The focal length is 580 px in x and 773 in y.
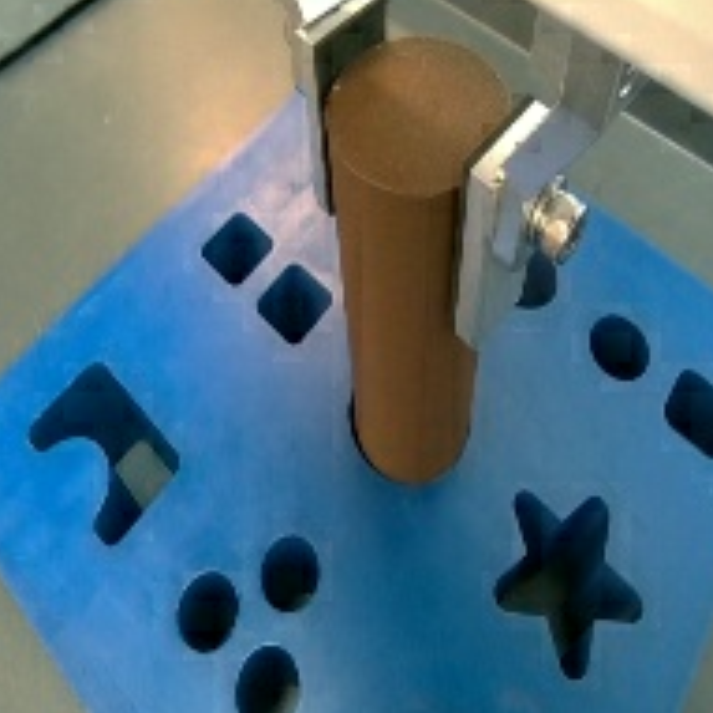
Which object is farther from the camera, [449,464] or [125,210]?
[125,210]

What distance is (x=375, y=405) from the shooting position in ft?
0.538

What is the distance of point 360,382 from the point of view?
164 mm

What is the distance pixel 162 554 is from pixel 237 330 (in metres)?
0.067

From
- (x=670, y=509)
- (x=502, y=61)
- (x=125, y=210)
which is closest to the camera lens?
(x=670, y=509)

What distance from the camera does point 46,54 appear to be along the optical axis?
1.227ft

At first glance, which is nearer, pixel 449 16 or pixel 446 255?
pixel 446 255

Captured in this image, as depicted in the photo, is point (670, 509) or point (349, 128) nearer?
point (349, 128)

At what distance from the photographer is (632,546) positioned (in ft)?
0.607

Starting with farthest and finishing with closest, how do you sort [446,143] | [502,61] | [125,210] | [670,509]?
[502,61] > [125,210] > [670,509] > [446,143]

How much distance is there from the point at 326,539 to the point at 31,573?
0.307 feet

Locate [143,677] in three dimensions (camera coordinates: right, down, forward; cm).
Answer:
(-6.3, 7.1, 17.3)

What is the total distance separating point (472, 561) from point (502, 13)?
11.03 inches

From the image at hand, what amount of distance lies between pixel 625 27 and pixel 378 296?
0.072 metres

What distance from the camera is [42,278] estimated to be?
0.301 m

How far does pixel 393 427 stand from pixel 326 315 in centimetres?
6.9

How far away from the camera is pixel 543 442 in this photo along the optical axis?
201 mm

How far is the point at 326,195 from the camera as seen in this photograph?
0.476 feet

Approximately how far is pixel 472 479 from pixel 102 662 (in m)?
0.123

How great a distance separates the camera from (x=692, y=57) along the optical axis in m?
0.070

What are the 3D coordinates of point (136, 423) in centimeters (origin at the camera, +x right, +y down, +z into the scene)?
(-9.4, 2.2, 25.2)

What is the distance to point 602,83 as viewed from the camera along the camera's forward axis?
0.100 m

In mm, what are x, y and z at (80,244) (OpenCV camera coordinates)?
(-144, -44, 310)
